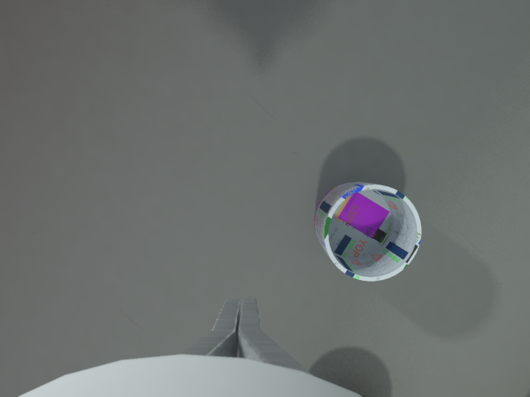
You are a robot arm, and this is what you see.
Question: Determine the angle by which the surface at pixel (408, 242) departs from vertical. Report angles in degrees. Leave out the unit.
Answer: 0

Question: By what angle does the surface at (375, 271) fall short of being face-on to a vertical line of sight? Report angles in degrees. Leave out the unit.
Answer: 90

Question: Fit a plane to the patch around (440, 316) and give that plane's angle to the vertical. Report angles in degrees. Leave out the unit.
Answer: 90

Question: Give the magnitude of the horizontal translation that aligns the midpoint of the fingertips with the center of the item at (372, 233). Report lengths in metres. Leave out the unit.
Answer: 0.084

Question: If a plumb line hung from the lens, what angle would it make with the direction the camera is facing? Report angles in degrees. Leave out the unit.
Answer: 6

